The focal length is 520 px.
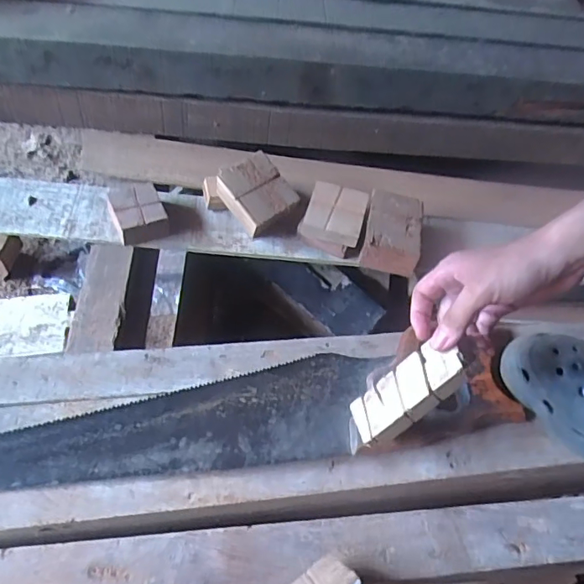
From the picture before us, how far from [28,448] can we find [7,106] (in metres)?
0.681

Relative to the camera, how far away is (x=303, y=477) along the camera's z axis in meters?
0.453

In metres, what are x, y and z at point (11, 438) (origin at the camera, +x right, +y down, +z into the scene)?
(-0.242, 0.126, 0.448)

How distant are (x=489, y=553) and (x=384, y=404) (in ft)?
0.507

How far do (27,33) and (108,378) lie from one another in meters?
0.618

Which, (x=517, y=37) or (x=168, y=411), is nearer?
(x=168, y=411)

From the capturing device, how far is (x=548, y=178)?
1019mm

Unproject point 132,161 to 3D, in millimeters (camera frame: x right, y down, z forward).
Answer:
(-271, -221, 879)

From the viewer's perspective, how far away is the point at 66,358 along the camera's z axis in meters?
0.500

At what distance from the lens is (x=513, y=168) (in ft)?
3.325

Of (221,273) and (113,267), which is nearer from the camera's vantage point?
(113,267)

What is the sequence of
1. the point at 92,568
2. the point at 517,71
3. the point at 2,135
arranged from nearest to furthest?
the point at 92,568 < the point at 517,71 < the point at 2,135

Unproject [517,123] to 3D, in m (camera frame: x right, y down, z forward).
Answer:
(0.418, -0.312, 0.964)

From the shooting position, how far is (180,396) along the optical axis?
487 millimetres

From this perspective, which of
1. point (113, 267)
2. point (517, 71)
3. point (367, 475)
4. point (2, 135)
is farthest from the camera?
point (2, 135)

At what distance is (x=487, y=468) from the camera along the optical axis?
47.7 cm

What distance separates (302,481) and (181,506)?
0.104m

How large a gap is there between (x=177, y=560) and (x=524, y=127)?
92.4 centimetres

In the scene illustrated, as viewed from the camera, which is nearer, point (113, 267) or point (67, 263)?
point (113, 267)

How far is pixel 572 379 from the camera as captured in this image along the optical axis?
472 millimetres

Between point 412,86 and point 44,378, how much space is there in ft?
2.428

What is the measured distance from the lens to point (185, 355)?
20.42 inches

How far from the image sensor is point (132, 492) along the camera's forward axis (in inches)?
16.98
